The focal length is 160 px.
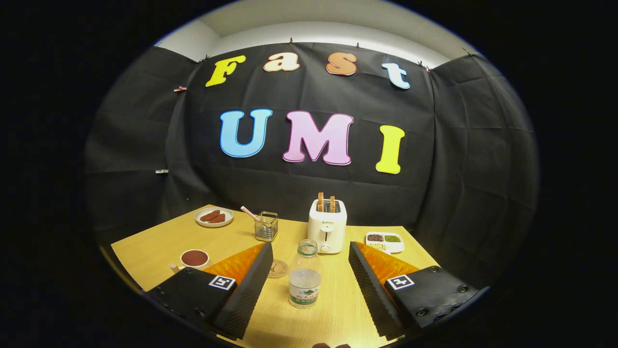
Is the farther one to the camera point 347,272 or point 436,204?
point 436,204

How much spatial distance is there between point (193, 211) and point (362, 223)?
37.53 inches

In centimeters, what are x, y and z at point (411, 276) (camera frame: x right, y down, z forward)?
(5.7, 6.4, 6.1)

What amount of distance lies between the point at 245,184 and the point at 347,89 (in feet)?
2.748

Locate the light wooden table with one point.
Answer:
(154, 246)

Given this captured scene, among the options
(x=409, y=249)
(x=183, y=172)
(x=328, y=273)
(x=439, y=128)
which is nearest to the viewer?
(x=328, y=273)

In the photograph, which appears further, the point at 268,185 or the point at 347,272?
the point at 268,185

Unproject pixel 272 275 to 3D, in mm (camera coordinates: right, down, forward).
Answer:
(-110, 294, 342)

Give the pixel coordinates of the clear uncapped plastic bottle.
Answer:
(304, 274)

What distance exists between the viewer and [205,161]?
806mm

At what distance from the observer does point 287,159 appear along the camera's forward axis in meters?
0.784

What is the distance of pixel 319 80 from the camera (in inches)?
29.19

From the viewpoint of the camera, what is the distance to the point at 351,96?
746 mm

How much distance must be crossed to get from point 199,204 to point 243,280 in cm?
109.7

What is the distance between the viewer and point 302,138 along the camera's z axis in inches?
30.47

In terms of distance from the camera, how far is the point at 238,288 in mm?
63

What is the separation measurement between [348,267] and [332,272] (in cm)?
5.7

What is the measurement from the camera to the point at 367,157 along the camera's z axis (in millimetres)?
775

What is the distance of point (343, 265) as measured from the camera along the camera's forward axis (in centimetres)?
41.7
